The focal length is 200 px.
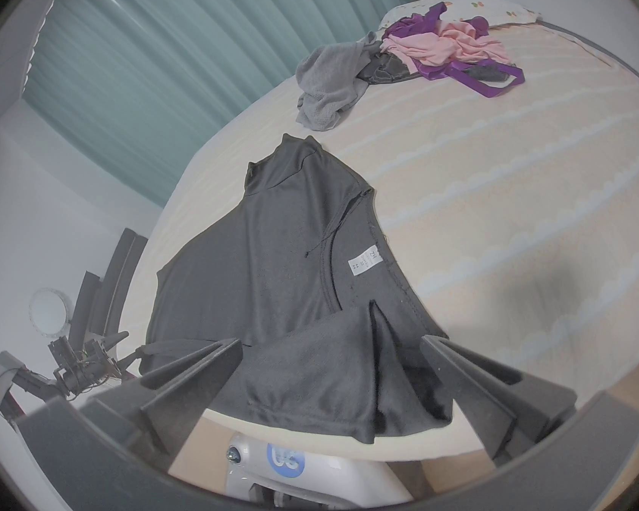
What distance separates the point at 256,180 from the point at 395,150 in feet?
0.877

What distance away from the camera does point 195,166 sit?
3.276 ft

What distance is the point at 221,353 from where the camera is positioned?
0.247 feet

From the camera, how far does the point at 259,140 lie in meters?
0.517

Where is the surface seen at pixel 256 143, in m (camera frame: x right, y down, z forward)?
(-0.188, -0.330, 0.516)

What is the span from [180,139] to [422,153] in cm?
218.4

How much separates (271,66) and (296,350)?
1718 mm

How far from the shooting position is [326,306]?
18.8cm

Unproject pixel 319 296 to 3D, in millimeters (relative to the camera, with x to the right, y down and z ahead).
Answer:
(0, 41, 196)

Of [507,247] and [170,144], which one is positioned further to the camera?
[170,144]

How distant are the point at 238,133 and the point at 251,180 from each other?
0.588 m

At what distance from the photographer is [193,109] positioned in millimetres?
1246

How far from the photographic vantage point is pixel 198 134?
4.772 feet

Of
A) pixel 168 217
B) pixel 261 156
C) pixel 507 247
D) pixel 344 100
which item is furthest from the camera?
pixel 168 217

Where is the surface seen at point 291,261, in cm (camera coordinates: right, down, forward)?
(-3.3, 0.8, 23.4)

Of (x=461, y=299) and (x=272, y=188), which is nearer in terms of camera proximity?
(x=461, y=299)

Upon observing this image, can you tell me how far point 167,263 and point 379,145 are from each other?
605 mm

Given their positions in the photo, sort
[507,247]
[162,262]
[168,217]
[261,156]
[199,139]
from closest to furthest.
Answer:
[507,247] → [261,156] → [162,262] → [168,217] → [199,139]

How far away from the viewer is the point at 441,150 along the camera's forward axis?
19.0 cm

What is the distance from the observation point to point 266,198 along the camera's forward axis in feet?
1.049

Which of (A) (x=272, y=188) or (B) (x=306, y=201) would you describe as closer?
(B) (x=306, y=201)

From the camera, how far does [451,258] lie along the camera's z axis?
147 mm

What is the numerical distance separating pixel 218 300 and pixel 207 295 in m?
0.041
